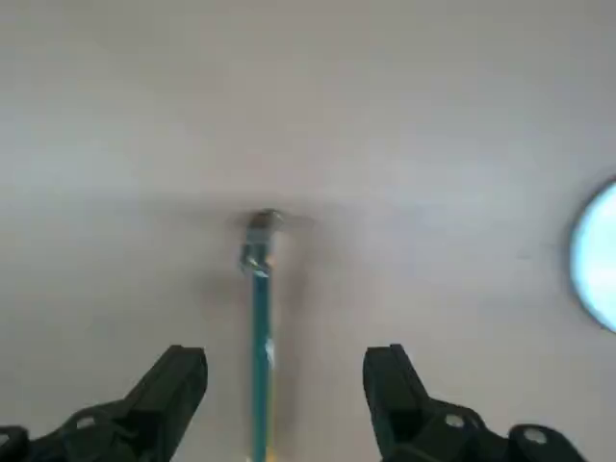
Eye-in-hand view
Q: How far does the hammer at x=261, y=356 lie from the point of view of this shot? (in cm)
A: I'd estimate 40 centimeters.
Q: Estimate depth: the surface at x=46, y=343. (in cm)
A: I'd say 42 centimeters.
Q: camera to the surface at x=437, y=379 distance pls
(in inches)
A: Its depth is about 16 inches.
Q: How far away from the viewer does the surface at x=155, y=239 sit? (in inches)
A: About 16 inches.
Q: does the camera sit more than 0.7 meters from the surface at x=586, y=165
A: No
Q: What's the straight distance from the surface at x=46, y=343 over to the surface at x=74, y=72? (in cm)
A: Close to 30 centimeters.
